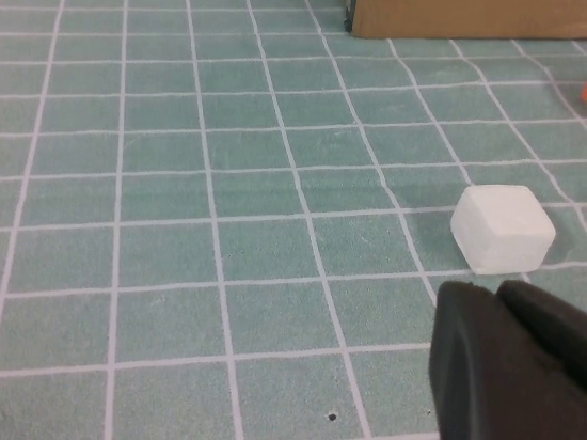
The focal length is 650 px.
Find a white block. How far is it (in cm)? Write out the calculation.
Pixel: (503, 229)
Opposite edges: (503, 185), (503, 273)
Size in the image = 273 - 185 = 88 px
Actual size ~ 4.2 cm
Distance = focal length * actual size / size in the image = 650 * 4.2 / 88 = 31.0 cm
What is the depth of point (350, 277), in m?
0.301
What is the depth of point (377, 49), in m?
0.455
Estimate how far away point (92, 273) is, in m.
0.297
